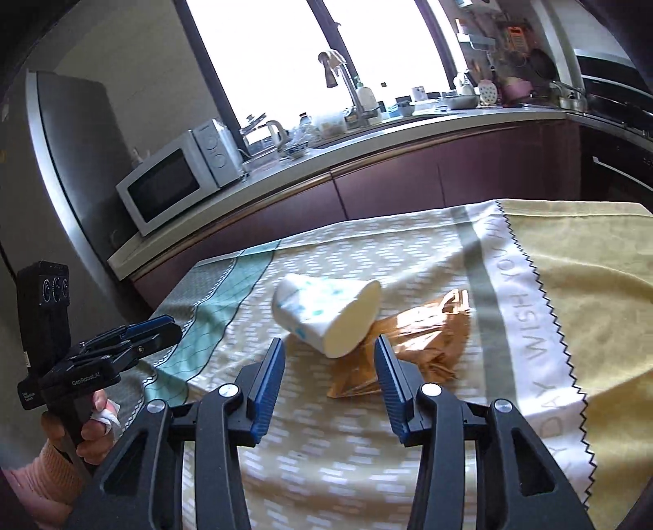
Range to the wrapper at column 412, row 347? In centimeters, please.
Approx. 15.4 centimeters.

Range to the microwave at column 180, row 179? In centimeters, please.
Approx. 70.1 centimeters.

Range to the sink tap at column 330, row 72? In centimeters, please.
Approx. 72.1 centimeters.

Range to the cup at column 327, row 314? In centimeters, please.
Approx. 17.7 centimeters.

